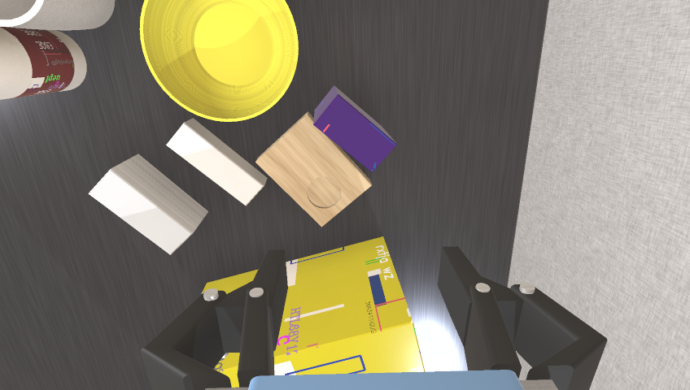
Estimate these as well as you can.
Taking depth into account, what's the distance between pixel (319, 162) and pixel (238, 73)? 0.092 metres.
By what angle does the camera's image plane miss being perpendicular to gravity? 21°.
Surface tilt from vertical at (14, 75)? 25°.
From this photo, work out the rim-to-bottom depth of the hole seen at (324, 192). 0.003 metres.
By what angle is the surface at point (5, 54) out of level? 65°.
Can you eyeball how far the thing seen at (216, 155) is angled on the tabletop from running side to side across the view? 43°.
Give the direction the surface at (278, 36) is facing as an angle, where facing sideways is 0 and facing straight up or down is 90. 45°.
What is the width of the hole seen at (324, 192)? 0.029 metres.
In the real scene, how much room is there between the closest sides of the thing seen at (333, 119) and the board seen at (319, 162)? 0.005 metres.
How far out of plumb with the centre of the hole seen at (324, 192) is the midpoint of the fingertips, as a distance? 0.029 metres.
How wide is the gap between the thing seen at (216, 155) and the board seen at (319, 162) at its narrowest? 0.007 metres.
